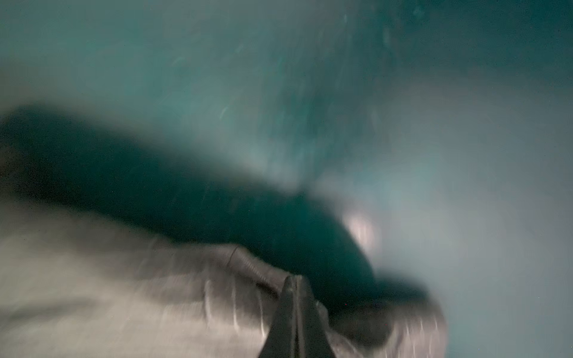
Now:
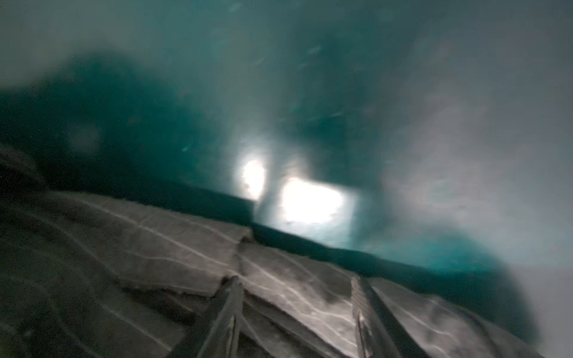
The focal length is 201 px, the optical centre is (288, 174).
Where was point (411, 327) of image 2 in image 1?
out of view
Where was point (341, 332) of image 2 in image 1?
out of view
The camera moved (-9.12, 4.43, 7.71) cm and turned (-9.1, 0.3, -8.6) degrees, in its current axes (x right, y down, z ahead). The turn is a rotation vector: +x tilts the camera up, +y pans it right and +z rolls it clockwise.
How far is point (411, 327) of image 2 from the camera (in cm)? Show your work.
Match in image 1: out of view, so can't triangulate
Depth by eye ≈ 9.9 cm
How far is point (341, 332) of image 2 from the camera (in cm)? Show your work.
Match in image 1: out of view, so can't triangulate
Depth by eye ≈ 10.5 cm
